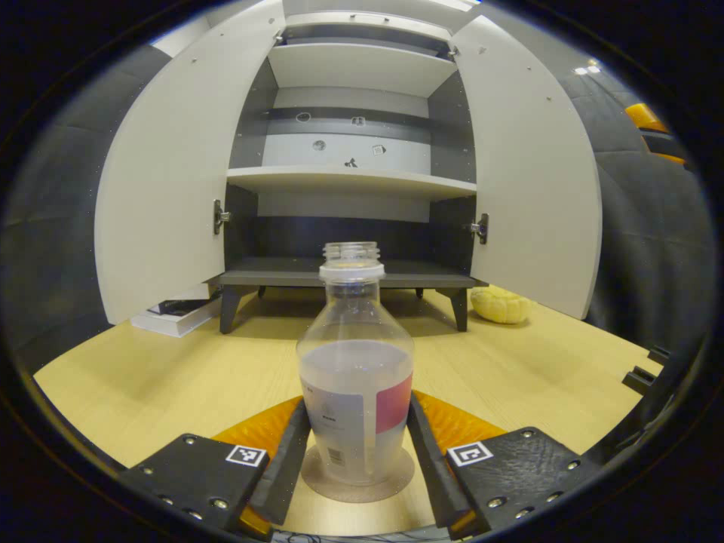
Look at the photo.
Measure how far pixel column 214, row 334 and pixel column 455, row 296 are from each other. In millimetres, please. 524 millimeters
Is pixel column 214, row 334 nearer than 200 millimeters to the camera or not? no
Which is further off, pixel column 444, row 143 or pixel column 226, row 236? pixel column 444, row 143
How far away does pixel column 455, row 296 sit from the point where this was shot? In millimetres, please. 502 millimeters
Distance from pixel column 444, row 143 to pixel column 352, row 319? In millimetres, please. 701 millimeters
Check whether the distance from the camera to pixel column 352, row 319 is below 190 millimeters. yes
